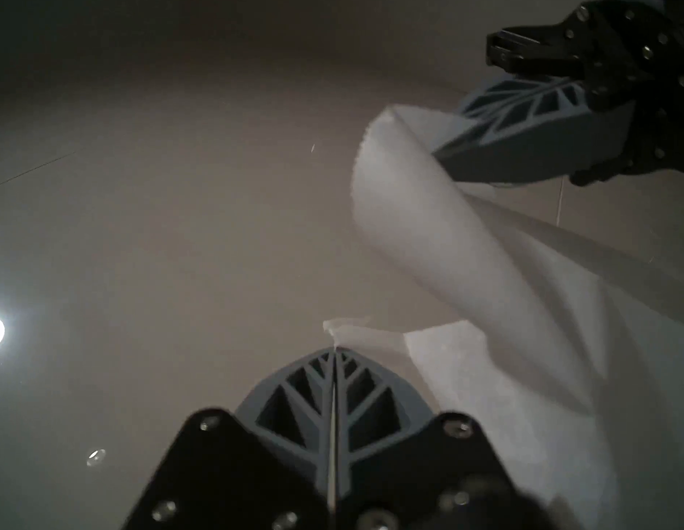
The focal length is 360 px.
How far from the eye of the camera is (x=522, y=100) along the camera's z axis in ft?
0.416

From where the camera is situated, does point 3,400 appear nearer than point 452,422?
No

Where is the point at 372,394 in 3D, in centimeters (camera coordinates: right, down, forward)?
(0.8, 3.5, 9.3)

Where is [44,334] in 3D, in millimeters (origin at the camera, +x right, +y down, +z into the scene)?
(-224, 53, 234)

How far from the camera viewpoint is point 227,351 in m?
0.250

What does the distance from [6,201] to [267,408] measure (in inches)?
18.33

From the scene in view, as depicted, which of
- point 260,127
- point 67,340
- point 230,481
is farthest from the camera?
point 260,127

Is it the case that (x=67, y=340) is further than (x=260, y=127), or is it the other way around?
(x=260, y=127)

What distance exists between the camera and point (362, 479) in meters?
0.061

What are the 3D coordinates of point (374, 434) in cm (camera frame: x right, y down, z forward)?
(0.8, 4.2, 8.6)

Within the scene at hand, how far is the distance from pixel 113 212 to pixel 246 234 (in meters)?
0.151

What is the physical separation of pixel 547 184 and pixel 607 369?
36.5 cm

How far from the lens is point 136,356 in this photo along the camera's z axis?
235mm

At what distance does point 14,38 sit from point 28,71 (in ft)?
0.659

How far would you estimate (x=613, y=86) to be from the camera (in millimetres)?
112

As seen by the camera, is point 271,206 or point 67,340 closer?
point 67,340

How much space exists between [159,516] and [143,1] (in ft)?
5.200

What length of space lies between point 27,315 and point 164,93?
576 mm

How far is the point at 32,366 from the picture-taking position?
213 mm

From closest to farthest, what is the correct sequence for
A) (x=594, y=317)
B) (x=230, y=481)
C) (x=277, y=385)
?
(x=230, y=481) < (x=277, y=385) < (x=594, y=317)

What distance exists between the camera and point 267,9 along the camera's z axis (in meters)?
1.066

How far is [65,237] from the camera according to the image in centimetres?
31.3

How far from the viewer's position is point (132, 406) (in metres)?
0.209
